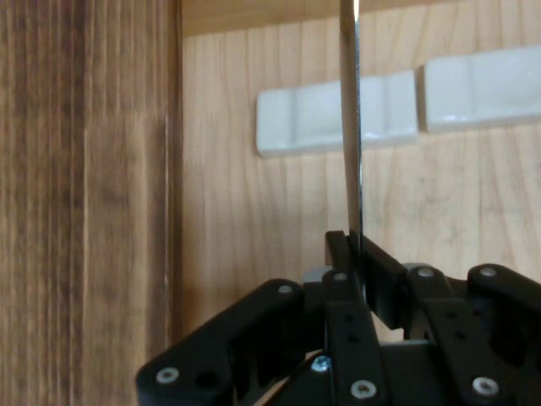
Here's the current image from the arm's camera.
How far is the white rests at [335, 114] from the spot at [450, 223]? Answer in cm. A rough figure will do. about 10 cm
Taking depth into account, what's the distance between the spot at [252, 207] and the spot at [7, 97]? Answer in cm. A rough figure will do. about 16 cm
closer to camera: the spot at [15, 331] or the white rests at [335, 114]? the spot at [15, 331]
How far from the camera would you say the spot at [7, 97] is? Answer in cm. A rough figure will do. about 29 cm
Report the point-to-point distance between the spot at [298, 42] and the spot at [15, 331]. Answer in cm. A rough figure will do. about 25 cm
Work out how far the spot at [450, 223] is from the camera's viewpoint. Answer in cm. A rough figure will do. about 32 cm
How far into the scene is the spot at [252, 207], counting from the camera? Answer in cm. A rough figure will do. about 36 cm
